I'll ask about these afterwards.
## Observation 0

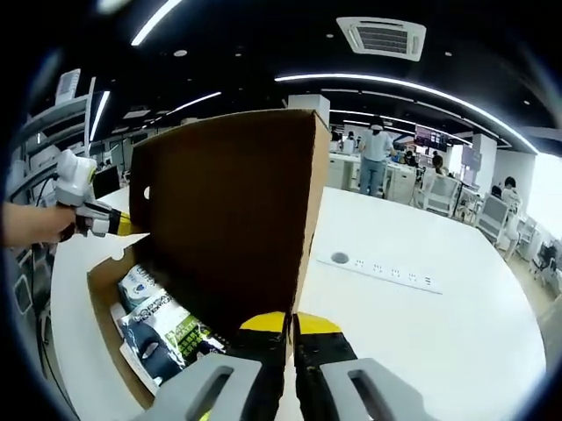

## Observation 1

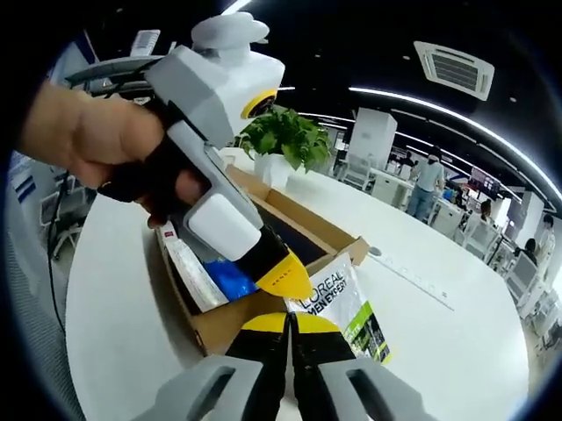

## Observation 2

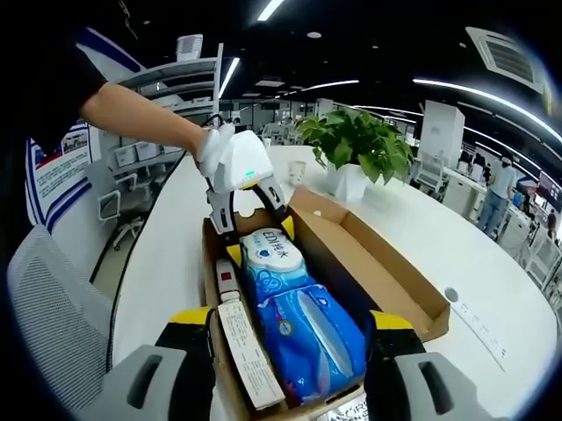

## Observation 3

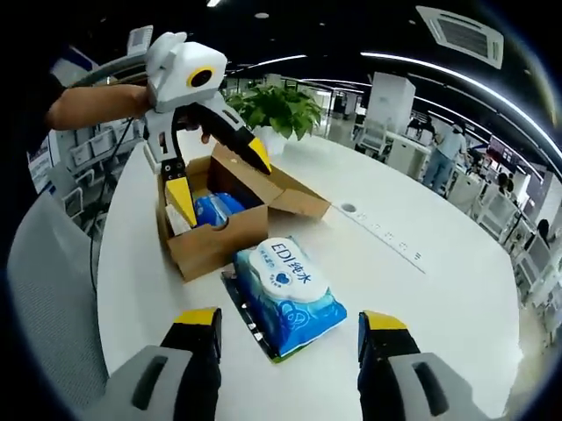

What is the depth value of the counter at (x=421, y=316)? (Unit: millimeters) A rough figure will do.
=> 228 millimeters.
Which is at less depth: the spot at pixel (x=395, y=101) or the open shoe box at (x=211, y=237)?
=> The open shoe box at (x=211, y=237).
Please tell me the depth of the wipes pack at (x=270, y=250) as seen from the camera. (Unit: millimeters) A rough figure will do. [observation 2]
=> 262 millimeters.
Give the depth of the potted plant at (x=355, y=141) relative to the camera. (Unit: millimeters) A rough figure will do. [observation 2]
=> 464 millimeters.
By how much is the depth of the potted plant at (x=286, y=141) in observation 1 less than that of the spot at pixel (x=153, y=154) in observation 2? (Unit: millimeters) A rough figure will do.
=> 1022 millimeters.
